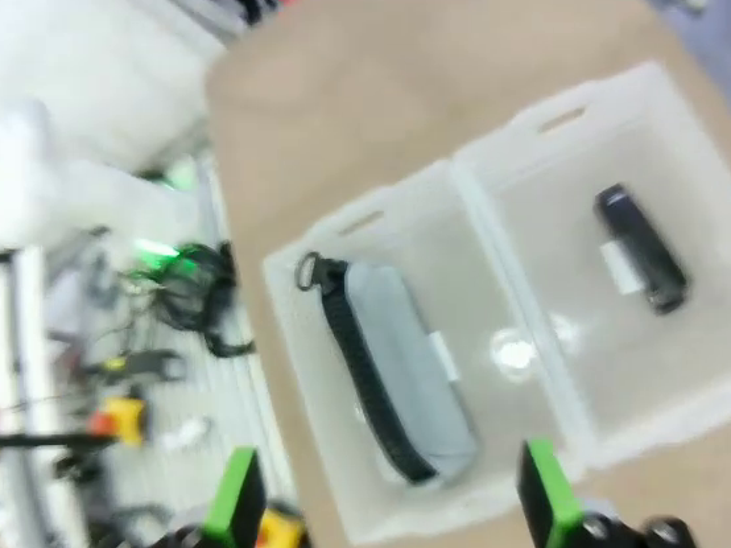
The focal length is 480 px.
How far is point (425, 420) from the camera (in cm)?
41.8
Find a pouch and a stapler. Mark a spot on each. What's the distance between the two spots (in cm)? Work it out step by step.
Pouch: at (404, 374), depth ≈ 43.8 cm
Stapler: at (641, 248), depth ≈ 35.1 cm
Gap in the image plane ≈ 22.1 cm
Depth gap = 43.8 - 35.1 = 8.7 cm
Total distance = √(gap in the image plane² + depth gap²) = √(22.1² + 8.7²) = 23.8 cm
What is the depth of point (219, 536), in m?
0.102
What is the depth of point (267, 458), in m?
0.682
